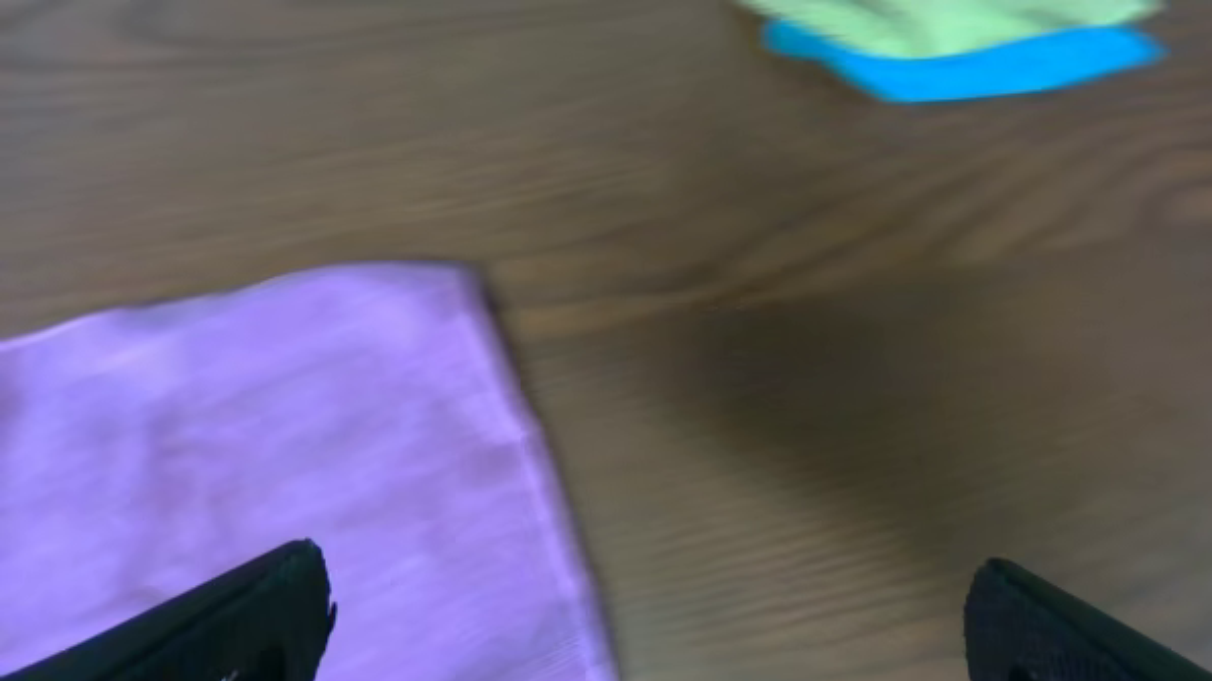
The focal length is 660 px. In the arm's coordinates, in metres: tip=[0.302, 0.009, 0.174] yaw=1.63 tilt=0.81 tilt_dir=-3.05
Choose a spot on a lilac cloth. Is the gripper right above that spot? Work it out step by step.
Lilac cloth: at (265, 415)
Spot straight below the gripper: (660, 619)
Offset right in the picture: about -0.176 m
Offset up in the picture: about 0.083 m
Picture right, in the arm's axes = (cos(yaw), sin(yaw)) = (cos(1.63), sin(1.63)) = (-0.059, 0.998)
Picture up, in the arm's axes = (-sin(yaw), cos(yaw)) = (-0.998, -0.059)
Move = offset right * picture right + offset up * picture up = -0.176 * (-0.059, 0.998) + 0.083 * (-0.998, -0.059) = (-0.072, -0.181) m
Goal = tip + move = (0.302, 0.009) + (-0.072, -0.181) = (0.230, -0.172) m
Distance to move = sqrt((-0.072)^2 + (-0.181)^2) = 0.195 m
Lined up (within 0.02 m)? 0.195 >= 0.02, so no
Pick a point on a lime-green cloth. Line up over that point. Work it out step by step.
Lime-green cloth: at (968, 29)
Spot straight below the gripper: (660, 619)
Offset right in the picture: about 0.156 m
Offset up in the picture: about 0.278 m
Picture right, in the arm's axes = (cos(yaw), sin(yaw)) = (cos(1.63), sin(1.63)) = (-0.059, 0.998)
Picture up, in the arm's axes = (-sin(yaw), cos(yaw)) = (-0.998, -0.059)
Move = offset right * picture right + offset up * picture up = 0.156 * (-0.059, 0.998) + 0.278 * (-0.998, -0.059) = (-0.287, 0.139) m
Goal = tip + move = (0.302, 0.009) + (-0.287, 0.139) = (0.015, 0.148) m
Distance to move = sqrt((-0.287)^2 + 0.139^2) = 0.319 m
Lined up already (within 0.02 m)? 0.319 >= 0.02, so no
